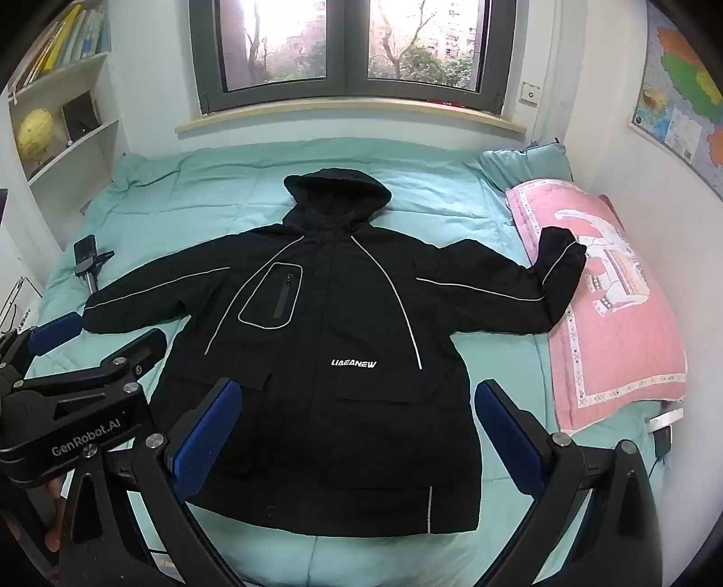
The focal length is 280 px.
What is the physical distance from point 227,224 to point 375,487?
0.707 meters

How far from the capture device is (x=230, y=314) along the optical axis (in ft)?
1.603

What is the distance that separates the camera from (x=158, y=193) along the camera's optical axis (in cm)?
79.1

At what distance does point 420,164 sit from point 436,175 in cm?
7.1

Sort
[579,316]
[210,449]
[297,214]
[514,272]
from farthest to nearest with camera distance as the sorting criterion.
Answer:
[297,214] → [514,272] → [579,316] → [210,449]

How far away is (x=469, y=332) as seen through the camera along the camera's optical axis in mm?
487

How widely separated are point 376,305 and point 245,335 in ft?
0.808

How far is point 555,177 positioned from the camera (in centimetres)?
65.4

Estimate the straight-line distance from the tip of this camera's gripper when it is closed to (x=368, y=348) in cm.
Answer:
33.0

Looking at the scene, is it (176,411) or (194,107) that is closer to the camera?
(176,411)

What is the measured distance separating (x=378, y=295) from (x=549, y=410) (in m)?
0.394

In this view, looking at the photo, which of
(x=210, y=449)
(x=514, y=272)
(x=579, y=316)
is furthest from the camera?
(x=514, y=272)

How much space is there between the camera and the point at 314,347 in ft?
1.497

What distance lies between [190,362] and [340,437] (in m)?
0.292

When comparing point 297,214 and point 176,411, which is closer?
point 176,411

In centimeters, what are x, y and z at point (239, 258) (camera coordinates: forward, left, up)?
(57.0, 27.2, 9.0)

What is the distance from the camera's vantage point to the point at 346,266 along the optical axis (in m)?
0.577

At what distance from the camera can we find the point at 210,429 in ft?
0.256

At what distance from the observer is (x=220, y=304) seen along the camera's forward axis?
497 mm

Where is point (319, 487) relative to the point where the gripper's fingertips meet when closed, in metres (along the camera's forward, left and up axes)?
(0.173, 0.056, -0.214)

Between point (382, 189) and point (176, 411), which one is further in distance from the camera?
point (382, 189)

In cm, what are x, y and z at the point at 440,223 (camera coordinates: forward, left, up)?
(69.7, -21.1, 20.3)

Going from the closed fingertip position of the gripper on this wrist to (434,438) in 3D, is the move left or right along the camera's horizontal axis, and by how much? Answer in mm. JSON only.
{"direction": "right", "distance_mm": 104}

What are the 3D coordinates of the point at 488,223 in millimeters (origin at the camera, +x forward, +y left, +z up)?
(700, -358, 214)

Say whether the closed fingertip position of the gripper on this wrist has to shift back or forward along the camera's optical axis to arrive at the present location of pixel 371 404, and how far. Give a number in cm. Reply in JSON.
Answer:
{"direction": "forward", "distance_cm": 26.1}

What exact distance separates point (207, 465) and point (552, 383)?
543 millimetres

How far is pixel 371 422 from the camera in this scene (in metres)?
0.371
